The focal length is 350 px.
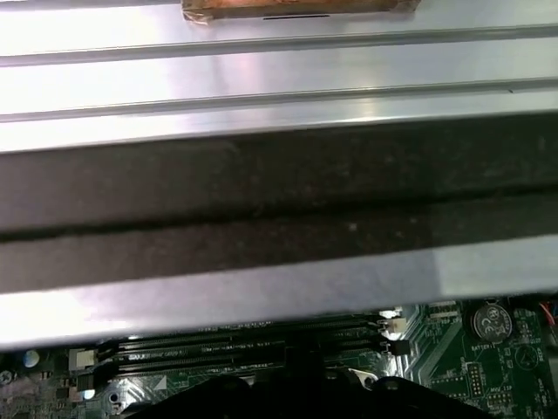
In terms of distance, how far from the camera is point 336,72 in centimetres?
22.3

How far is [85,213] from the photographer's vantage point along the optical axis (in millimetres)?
32

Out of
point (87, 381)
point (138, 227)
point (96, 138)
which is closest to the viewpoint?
point (138, 227)

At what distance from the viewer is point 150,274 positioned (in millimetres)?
33

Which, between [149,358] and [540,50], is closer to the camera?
[149,358]

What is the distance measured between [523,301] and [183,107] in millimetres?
223

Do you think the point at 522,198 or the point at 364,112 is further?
the point at 364,112

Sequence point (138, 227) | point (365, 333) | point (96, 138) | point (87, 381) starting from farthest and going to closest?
point (96, 138) > point (365, 333) > point (87, 381) > point (138, 227)

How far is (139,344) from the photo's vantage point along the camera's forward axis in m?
0.170

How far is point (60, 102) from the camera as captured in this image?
0.700 ft

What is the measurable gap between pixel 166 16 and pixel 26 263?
23.9cm

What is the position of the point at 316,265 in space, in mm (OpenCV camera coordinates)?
(4, 5, 34)

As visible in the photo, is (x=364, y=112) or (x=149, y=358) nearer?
(x=149, y=358)

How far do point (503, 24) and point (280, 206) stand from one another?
0.281 m

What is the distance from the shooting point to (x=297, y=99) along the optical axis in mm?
219

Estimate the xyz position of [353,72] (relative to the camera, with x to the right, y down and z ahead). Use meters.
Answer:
(0.049, -0.092, 0.224)

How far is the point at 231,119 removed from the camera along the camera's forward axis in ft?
0.708

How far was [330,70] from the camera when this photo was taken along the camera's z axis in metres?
0.223

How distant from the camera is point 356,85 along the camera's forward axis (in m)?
0.222

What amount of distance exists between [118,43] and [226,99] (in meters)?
0.080

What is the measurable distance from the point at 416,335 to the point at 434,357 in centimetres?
1.4

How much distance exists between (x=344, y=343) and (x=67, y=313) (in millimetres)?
161

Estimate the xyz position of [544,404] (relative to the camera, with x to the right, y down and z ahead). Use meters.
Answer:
(0.136, 0.097, 0.175)
